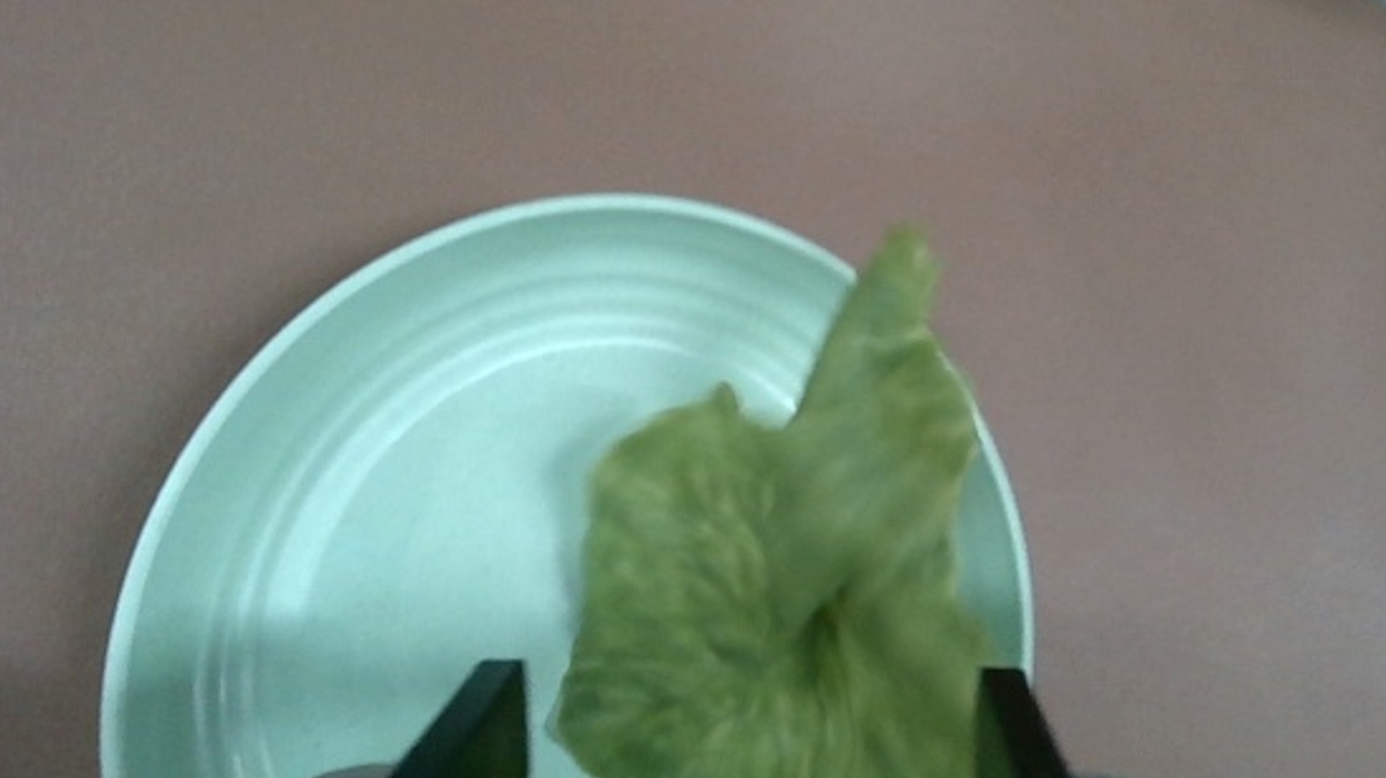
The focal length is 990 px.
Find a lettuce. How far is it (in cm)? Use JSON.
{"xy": [769, 693], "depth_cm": 20.3}
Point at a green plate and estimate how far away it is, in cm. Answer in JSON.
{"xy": [363, 533], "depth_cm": 20.2}
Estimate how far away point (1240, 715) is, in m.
0.315
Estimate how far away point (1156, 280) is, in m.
0.323
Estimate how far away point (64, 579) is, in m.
0.185
